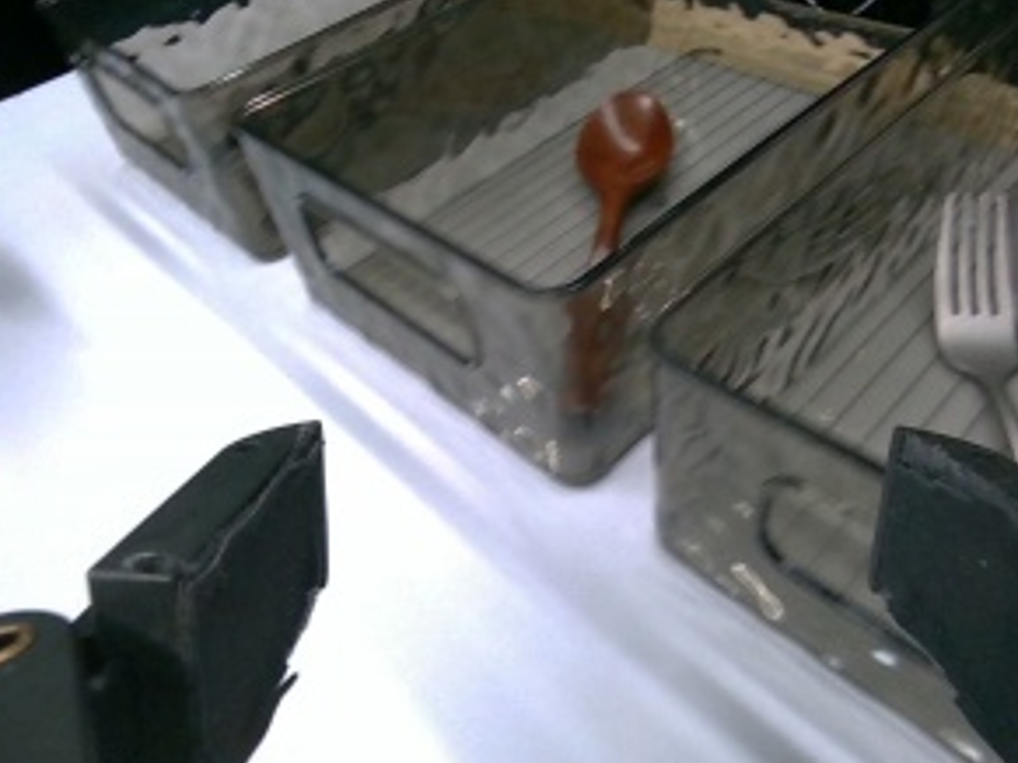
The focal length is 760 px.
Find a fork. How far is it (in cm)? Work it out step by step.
Location: (981, 348)
Edges: (940, 338), (1016, 329)
Apparent size = sqrt((1016 - 940)^2 + (338 - 329)^2) = 77 px
Real size ≈ 2.4 cm
Depth = focal length * real size / apparent size = 760 * 2.4 / 77 = 23.7 cm
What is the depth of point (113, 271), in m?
0.336
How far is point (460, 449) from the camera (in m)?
0.241
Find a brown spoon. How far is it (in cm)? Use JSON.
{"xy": [624, 141], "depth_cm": 31.5}
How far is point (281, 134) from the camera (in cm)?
27.9
